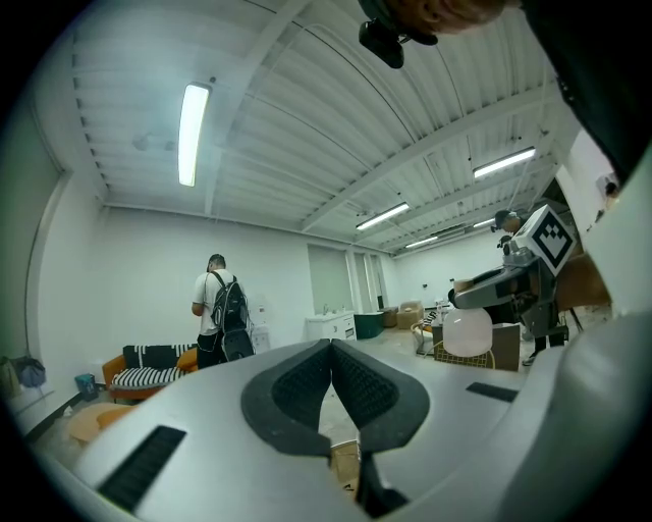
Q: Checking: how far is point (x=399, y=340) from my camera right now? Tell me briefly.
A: 310cm from the camera.
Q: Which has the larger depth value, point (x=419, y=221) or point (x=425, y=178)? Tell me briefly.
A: Point (x=419, y=221), I'd say.
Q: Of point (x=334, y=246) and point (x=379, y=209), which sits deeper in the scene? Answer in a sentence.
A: That would be point (x=334, y=246).
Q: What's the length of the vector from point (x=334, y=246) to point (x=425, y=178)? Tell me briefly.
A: Just about 278cm.
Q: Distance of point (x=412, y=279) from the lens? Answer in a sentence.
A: Its depth is about 571cm.
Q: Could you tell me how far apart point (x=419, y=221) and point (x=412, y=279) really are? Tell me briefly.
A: Looks like 253cm.
